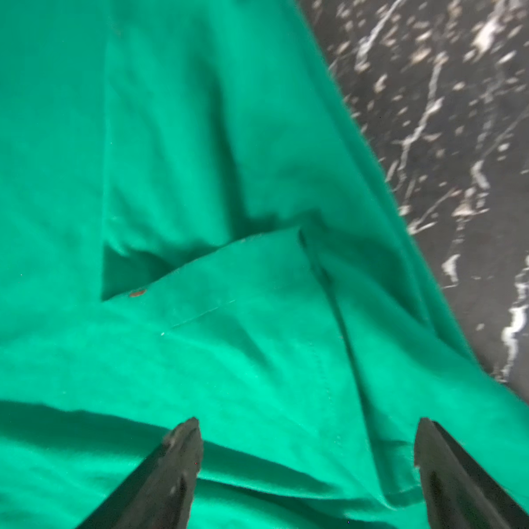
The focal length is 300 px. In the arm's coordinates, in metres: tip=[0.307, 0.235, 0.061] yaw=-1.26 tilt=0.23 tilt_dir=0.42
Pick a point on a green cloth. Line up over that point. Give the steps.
Green cloth: at (132, 146)
Where the gripper would land: (313, 355)
Offset right in the image ≈ -0.075 m
Offset up in the image ≈ 0.088 m
Image right, in the arm's axes = (cos(yaw), sin(yaw)) = (cos(-1.26), sin(-1.26)) = (0.306, -0.952)
Image up, in the arm's axes = (-sin(yaw), cos(yaw)) = (0.952, 0.306)
Move = offset right × image right + offset up × image up = -0.075 × (0.306, -0.952) + 0.088 × (0.952, 0.306) = (0.061, 0.098) m
Goal = tip + move = (0.307, 0.235) + (0.061, 0.098) = (0.368, 0.333) m
Length of the move = √(0.061² + 0.098²) = 0.115 m
Already lined up (within 0.02 m)? 0.115 ≥ 0.02, so no
